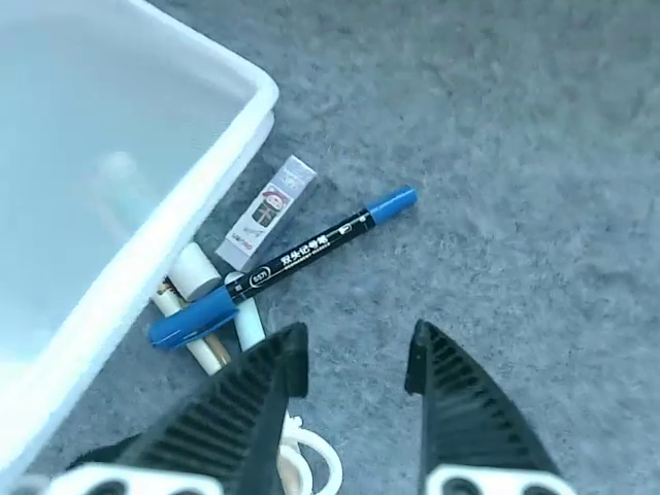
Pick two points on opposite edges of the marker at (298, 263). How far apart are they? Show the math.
Physical span ~ 14.1 cm
Edge pixels: (152, 344), (415, 200)
Span in pixels = sqrt((415 - 152)**2 + (344 - 200)**2) = 300 px
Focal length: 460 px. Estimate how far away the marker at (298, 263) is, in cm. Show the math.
Depth = focal length * physical span / span in pixels = 460 * 14.1 / 300 = 21.6 cm
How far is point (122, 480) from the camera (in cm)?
7.1
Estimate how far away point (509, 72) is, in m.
0.245
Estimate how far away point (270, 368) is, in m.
0.109
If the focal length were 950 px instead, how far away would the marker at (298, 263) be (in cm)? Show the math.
Depth = focal length * physical span / span in pixels = 950 * 14.1 / 300 = 44.6 cm
